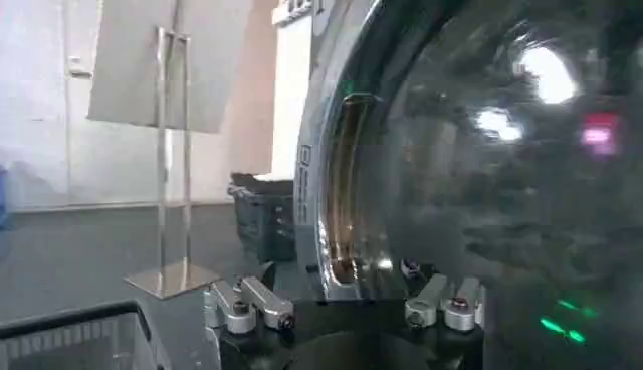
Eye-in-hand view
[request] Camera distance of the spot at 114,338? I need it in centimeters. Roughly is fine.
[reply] The camera is separated from the spot at 114,338 by 71 centimeters.
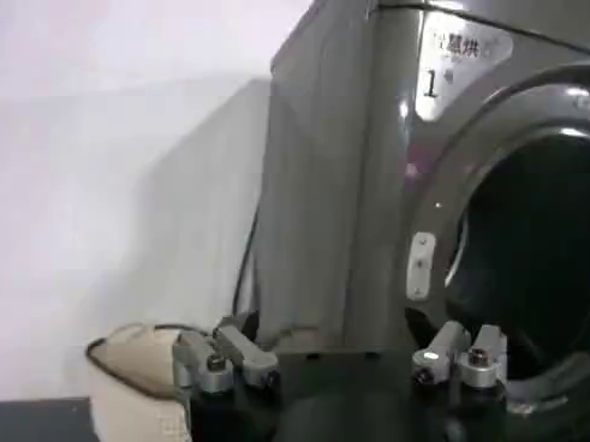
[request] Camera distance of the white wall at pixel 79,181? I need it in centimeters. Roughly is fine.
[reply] The camera is separated from the white wall at pixel 79,181 by 119 centimeters.
